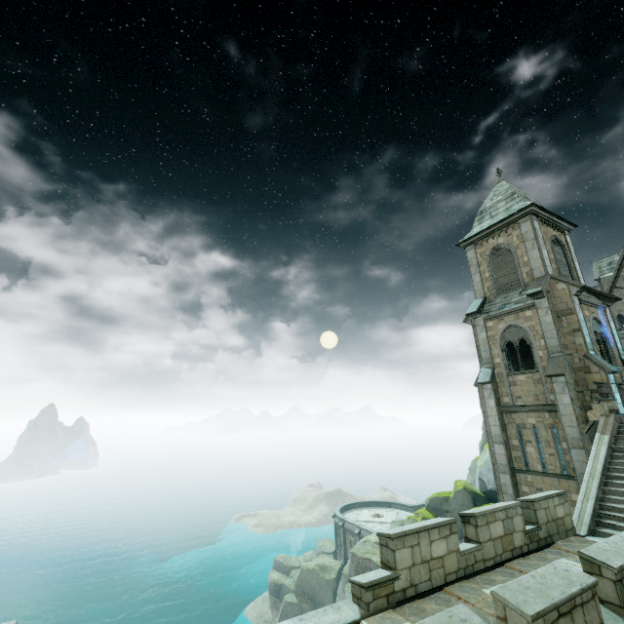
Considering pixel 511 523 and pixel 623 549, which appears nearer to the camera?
pixel 623 549

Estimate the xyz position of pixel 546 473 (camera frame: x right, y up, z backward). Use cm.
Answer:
(1300, -895, -1730)

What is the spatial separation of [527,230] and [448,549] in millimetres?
20063

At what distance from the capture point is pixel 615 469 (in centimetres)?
1279

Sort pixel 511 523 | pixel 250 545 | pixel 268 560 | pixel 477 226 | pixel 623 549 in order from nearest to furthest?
1. pixel 623 549
2. pixel 511 523
3. pixel 477 226
4. pixel 268 560
5. pixel 250 545

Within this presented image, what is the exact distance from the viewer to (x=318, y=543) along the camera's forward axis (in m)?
55.4

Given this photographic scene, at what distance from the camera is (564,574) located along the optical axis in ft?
19.0

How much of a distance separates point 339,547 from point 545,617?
4842 cm

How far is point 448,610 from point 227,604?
223 ft

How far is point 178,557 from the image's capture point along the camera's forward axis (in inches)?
2483

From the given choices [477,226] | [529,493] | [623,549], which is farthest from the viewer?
[477,226]

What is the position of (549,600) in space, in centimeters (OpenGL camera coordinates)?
(389, -473, -512)

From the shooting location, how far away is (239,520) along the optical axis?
261 feet

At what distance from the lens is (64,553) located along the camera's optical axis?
77.9 metres

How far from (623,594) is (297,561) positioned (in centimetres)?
5172

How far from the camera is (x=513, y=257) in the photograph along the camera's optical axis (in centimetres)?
2145

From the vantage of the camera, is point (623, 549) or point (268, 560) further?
point (268, 560)

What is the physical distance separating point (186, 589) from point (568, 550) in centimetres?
7203

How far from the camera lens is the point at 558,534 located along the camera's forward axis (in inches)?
424

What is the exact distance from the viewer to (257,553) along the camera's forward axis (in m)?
65.0

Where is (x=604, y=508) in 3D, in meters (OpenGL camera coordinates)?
(11.05, -7.43, -11.80)

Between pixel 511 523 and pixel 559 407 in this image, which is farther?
pixel 559 407

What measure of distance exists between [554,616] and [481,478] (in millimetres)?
25611
